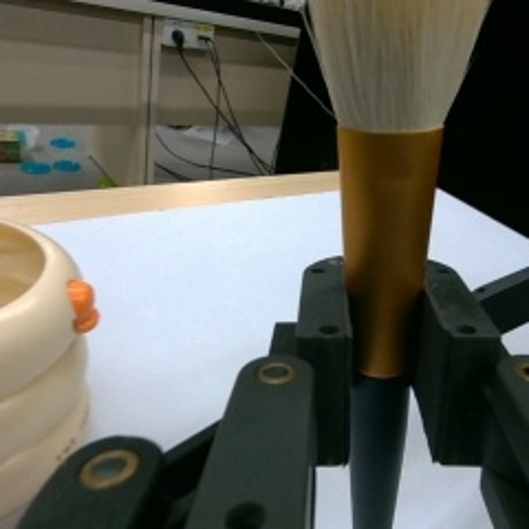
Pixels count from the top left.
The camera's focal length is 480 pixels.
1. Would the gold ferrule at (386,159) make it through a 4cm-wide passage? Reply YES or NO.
YES
